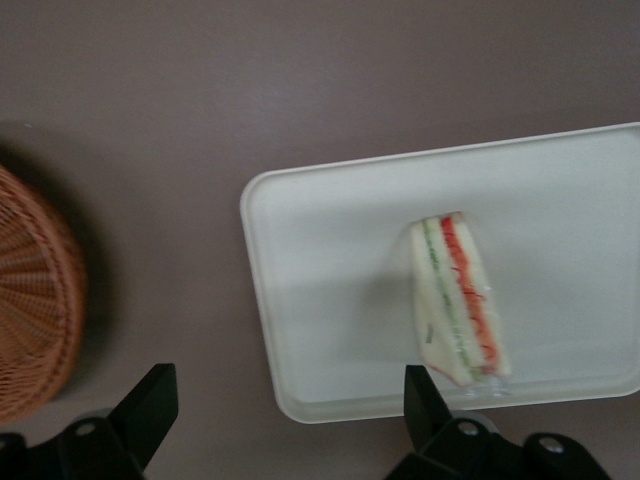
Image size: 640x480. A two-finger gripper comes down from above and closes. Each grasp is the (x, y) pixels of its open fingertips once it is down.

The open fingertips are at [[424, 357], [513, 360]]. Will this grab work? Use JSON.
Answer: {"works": true}

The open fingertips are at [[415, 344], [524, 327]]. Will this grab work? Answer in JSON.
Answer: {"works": true}

